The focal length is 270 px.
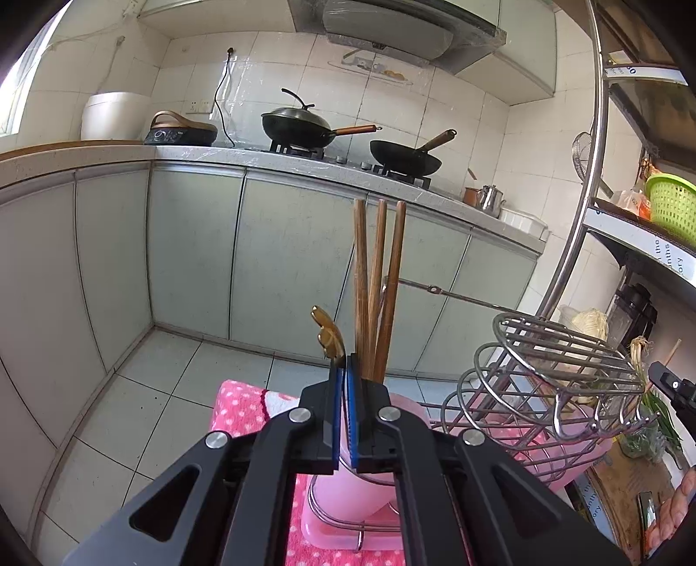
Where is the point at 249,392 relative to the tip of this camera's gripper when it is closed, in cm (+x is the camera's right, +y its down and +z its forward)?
(-12.2, 8.8, 17.7)

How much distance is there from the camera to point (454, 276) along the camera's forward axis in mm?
935

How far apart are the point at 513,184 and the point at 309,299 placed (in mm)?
1176

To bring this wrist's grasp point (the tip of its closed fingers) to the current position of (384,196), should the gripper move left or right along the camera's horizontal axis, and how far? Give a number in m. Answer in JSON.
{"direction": "right", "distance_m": 0.123}

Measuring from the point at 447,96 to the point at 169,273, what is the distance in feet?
5.25

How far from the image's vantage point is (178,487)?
45 millimetres

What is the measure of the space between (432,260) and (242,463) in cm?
92.1

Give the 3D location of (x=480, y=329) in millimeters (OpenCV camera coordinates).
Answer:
(581, 147, 1052)

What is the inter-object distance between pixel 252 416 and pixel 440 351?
97.0cm

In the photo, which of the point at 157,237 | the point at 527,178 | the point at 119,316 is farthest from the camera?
the point at 527,178

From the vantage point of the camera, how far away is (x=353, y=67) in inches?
39.56

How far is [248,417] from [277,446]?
0.830ft

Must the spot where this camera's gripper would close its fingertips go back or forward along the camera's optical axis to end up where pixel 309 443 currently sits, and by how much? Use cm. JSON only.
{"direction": "back", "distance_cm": 6.0}

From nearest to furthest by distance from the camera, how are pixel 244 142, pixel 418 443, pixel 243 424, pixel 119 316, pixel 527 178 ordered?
pixel 418 443 → pixel 243 424 → pixel 119 316 → pixel 527 178 → pixel 244 142

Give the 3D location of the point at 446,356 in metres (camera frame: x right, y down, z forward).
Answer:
(0.444, 0.272, 1.110)

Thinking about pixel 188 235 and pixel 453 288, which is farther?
pixel 453 288

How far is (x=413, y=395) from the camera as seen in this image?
3.555 feet

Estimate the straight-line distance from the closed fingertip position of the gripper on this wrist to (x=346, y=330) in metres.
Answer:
0.89

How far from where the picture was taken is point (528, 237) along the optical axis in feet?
2.87

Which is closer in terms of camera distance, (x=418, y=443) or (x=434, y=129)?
(x=418, y=443)

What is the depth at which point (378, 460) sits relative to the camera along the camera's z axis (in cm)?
6.6

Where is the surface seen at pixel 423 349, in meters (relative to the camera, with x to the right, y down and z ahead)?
(0.328, 0.229, 1.080)

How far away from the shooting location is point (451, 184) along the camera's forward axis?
4.293 feet

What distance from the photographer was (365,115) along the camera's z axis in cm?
113.6

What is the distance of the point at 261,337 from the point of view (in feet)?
3.31

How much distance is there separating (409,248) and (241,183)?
59.2 centimetres

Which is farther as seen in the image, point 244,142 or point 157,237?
point 244,142
